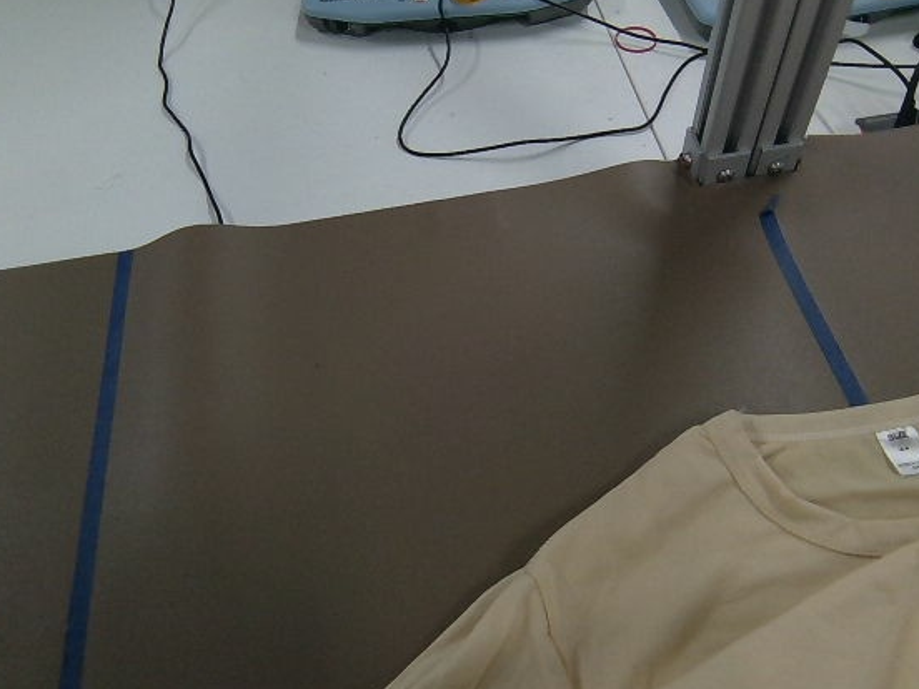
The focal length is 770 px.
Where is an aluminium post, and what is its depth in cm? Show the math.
Position in the image: (753, 77)
Endpoints: (704, 61), (821, 91)
Size in the image = sqrt((821 - 704)**2 + (91 - 61)**2) = 121 px
True size ~ 6.9 cm
Depth = focal length * true size / size in the image = 770 * 6.9 / 121 = 43.9 cm
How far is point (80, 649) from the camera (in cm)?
35.5
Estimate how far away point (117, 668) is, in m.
0.35
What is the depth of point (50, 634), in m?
0.36
